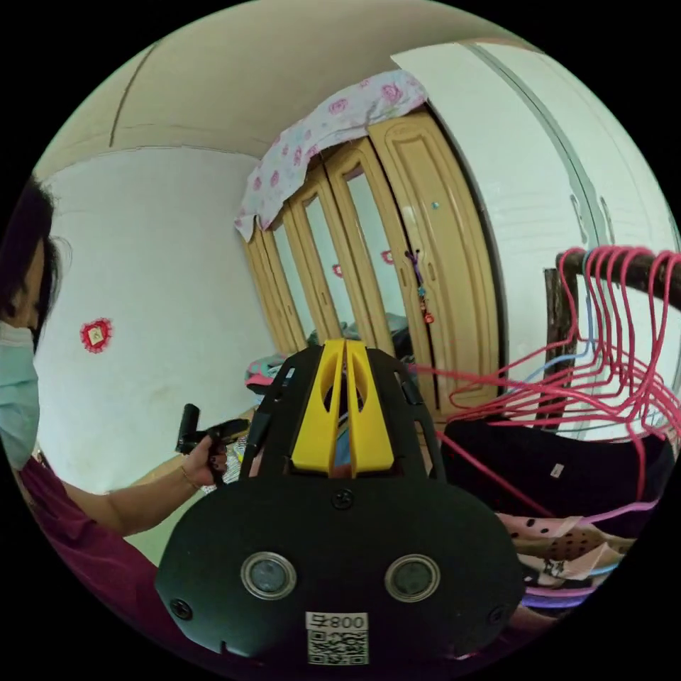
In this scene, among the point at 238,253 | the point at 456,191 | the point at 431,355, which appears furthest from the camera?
the point at 238,253

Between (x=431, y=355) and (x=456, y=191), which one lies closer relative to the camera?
(x=456, y=191)

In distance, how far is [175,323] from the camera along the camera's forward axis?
188.1 centimetres

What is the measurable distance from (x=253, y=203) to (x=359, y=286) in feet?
6.193

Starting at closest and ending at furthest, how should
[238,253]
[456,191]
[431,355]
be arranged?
[456,191] → [431,355] → [238,253]

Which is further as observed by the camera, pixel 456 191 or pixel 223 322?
pixel 223 322

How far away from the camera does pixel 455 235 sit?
1.289 meters

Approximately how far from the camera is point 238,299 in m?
2.489

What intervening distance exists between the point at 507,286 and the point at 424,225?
0.827m

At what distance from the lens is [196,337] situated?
2091 millimetres

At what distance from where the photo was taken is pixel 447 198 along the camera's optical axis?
1.198 metres

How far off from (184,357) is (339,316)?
200.8 centimetres

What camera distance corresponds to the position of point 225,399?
235.6 centimetres

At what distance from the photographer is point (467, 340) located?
1.535 metres

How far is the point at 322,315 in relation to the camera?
2.335 metres

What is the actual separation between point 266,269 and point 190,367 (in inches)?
63.91

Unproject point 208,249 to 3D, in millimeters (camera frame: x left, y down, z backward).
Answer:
(1793, -1294, -2089)

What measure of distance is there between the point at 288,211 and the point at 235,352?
194.6 centimetres

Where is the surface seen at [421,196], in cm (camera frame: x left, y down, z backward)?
(-65.2, -123.9, -128.8)

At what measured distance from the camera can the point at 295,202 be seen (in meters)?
1.937

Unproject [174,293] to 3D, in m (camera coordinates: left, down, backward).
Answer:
(2.049, -0.651, -1.846)

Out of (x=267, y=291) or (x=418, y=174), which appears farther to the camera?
(x=267, y=291)

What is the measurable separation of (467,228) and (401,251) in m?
0.599
